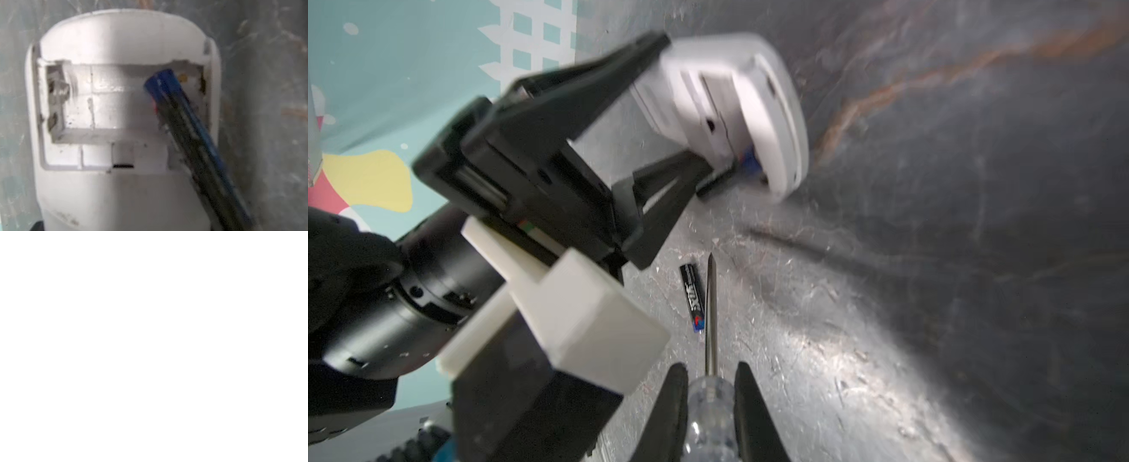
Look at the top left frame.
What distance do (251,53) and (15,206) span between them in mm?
297

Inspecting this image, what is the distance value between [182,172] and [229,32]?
0.145 feet

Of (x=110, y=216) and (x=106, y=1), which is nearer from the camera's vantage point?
(x=110, y=216)

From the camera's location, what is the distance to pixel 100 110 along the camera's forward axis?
79mm

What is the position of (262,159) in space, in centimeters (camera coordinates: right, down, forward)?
(3.4, 1.3, 8.6)

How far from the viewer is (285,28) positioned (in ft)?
0.242

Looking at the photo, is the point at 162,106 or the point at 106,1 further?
the point at 106,1

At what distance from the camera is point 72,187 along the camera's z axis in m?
0.078

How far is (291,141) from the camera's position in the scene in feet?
0.261

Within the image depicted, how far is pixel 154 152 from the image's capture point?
78mm

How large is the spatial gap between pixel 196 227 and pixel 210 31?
0.060 meters

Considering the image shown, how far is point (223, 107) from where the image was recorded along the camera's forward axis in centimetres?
9.1

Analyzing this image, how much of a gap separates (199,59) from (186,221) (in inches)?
1.84

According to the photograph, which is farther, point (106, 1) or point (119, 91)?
point (106, 1)

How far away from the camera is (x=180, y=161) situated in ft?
0.258

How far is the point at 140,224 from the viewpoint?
82mm

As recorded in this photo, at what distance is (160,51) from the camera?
0.071 metres

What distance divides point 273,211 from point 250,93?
3.6 centimetres

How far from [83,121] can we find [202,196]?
4.2 centimetres

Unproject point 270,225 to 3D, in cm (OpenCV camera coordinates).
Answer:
(3.6, 3.2, 8.9)

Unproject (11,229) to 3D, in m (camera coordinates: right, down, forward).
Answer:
(-0.174, 0.129, 0.307)
